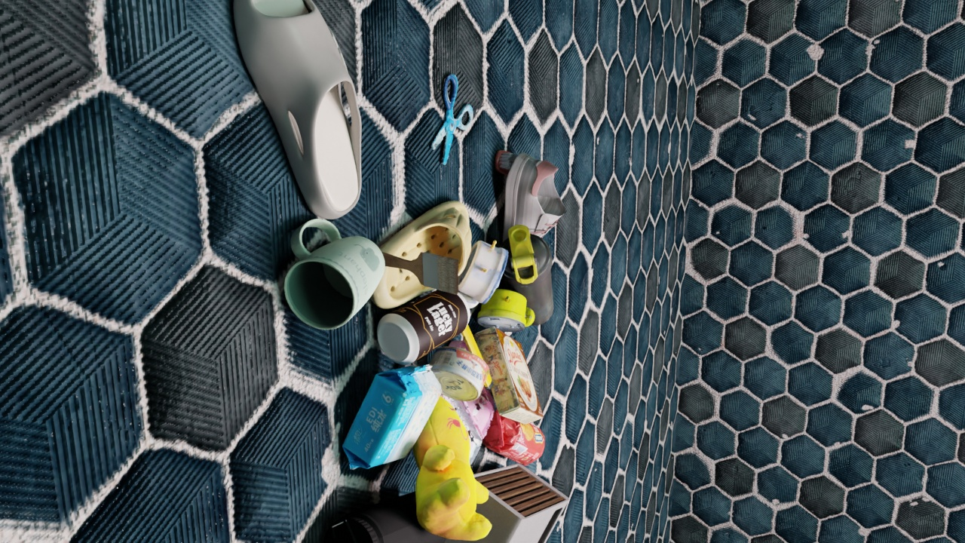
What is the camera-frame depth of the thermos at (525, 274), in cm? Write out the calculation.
Edge pixels: (528, 229), (534, 323)
Actual size across the line of sight ≈ 16.6 cm
Apparent size = √((534 − 528)² + (323 − 229)²) = 94 px
Focal length ≈ 690 px
Depth = focal length × actual size / apparent size = 690 × 16.6 / 94 = 121.9 cm
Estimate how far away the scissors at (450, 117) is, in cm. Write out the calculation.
Edge pixels: (457, 77), (441, 163)
Actual size across the line of sight ≈ 12.9 cm
Apparent size = √((457 − 441)² + (163 − 77)²) = 87 px
Depth = focal length × actual size / apparent size = 690 × 12.9 / 87 = 102.3 cm
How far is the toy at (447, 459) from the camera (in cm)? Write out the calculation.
Edge pixels: (443, 396), (455, 539)
Actual size across the line of sight ≈ 19.5 cm
Apparent size = √((455 − 443)² + (539 − 396)²) = 144 px
Depth = focal length × actual size / apparent size = 690 × 19.5 / 144 = 93.4 cm
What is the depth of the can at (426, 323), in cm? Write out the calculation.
Edge pixels: (380, 351), (467, 297)
Actual size across the line of sight ≈ 13.8 cm
Apparent size = √((467 − 380)² + (351 − 297)²) = 102 px
Depth = focal length × actual size / apparent size = 690 × 13.8 / 102 = 93.4 cm
